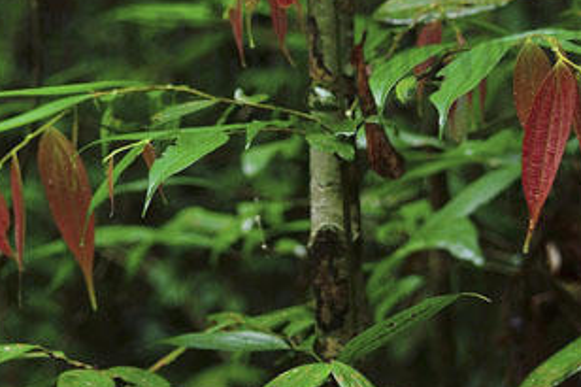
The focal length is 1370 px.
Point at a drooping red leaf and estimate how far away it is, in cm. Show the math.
Position in the image: (546, 138)
Opposite edges: (523, 250), (563, 63)
Size in pixels = sqrt((563 - 523)^2 + (250 - 63)^2) = 191 px
Real size ≈ 14.5 cm
Depth = focal length * real size / size in pixels = 1370 * 14.5 / 191 = 104.0 cm
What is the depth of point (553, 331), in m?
1.700
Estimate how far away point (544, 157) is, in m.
1.039
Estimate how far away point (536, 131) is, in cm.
104.6
